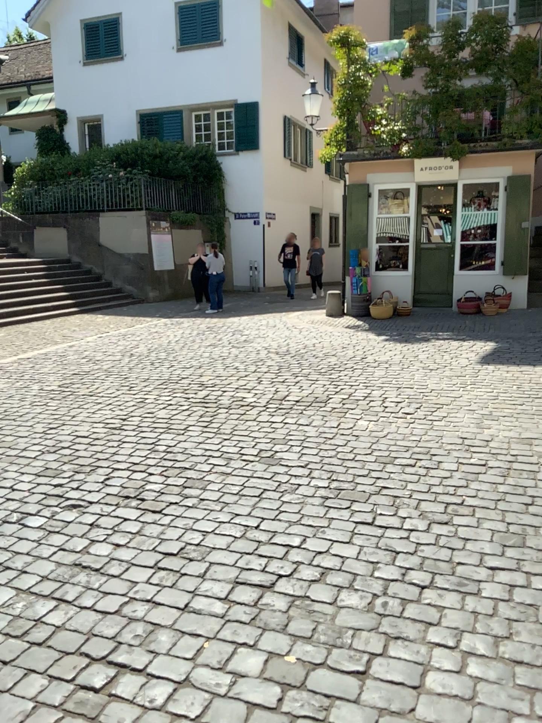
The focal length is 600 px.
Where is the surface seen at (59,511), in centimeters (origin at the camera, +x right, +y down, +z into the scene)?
(-127, 91, 358)

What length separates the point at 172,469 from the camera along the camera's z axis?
13.8 feet

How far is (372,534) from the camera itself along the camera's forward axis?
10.2 ft

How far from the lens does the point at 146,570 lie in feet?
9.47

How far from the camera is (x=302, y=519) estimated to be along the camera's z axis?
10.9 ft

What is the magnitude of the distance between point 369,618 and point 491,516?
1.15m

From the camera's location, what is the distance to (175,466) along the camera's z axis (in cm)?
425

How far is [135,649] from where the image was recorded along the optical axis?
2330 mm

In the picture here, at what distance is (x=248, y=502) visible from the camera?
3596 millimetres

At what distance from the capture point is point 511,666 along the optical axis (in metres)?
2.16

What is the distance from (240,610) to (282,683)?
1.50ft

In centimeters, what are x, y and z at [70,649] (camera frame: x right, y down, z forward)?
(-79, 114, 235)

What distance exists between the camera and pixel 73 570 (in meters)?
2.91

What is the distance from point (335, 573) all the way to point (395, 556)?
0.32 meters

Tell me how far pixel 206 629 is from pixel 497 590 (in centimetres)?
126

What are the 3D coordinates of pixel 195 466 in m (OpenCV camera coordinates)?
(-0.55, 0.75, 4.23)
